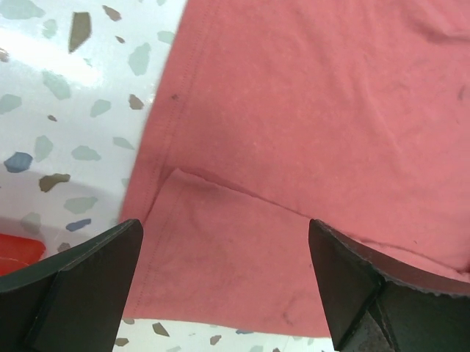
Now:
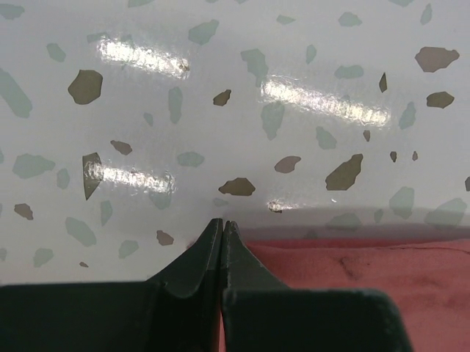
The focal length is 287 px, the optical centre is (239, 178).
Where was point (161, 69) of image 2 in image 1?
out of view
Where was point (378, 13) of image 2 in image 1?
out of view
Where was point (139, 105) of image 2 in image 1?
out of view
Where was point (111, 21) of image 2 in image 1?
out of view
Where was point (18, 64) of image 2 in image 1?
out of view
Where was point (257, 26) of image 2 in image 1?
out of view
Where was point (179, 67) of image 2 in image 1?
out of view
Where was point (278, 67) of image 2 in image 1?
out of view
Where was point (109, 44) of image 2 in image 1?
out of view
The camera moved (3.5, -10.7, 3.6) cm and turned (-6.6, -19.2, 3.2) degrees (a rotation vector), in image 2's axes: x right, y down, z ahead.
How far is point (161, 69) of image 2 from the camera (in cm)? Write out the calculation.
Match in image 1: out of view, so can't triangulate
Depth: about 13.8 cm
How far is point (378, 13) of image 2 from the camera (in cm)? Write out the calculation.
Match in image 1: out of view, so can't triangulate
Depth: about 13.2 cm
